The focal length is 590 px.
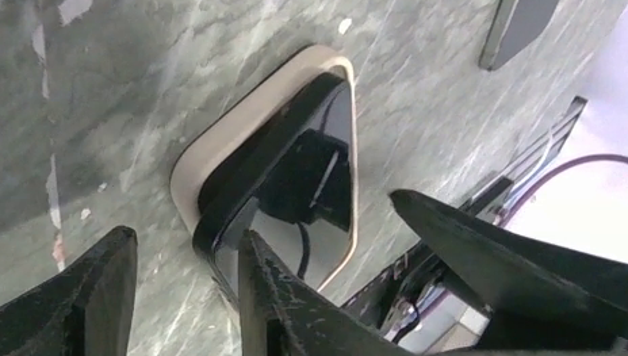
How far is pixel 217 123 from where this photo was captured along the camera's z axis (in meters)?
0.18

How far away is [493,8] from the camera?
0.32 meters

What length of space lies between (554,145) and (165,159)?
639 mm

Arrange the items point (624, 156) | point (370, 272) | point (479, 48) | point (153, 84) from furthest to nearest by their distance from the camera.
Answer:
point (624, 156) → point (370, 272) → point (479, 48) → point (153, 84)

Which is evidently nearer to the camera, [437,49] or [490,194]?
[437,49]

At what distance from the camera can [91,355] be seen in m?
0.09

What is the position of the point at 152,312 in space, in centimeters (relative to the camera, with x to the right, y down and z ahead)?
(-6.0, 5.0, 21.2)

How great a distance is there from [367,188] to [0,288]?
207mm

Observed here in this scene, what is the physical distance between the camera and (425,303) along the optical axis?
0.63m

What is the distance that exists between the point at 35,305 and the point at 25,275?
7.0 centimetres

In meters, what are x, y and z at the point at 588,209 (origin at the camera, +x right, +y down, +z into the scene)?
(0.326, 0.037, 0.775)

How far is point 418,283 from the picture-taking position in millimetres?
510

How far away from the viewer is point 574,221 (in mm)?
791

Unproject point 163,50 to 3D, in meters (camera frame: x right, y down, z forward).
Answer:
(-0.039, -0.033, 0.145)

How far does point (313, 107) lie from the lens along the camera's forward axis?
191mm

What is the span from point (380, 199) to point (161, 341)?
0.16 metres

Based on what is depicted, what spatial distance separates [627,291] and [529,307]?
0.04 m

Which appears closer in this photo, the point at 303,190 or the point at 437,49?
the point at 303,190

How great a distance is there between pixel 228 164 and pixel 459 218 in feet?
0.29

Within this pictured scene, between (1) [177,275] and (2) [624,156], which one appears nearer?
(1) [177,275]

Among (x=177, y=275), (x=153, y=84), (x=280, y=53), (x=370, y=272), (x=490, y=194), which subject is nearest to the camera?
(x=153, y=84)

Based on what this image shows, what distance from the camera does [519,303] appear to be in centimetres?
24.0

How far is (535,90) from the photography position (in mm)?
498
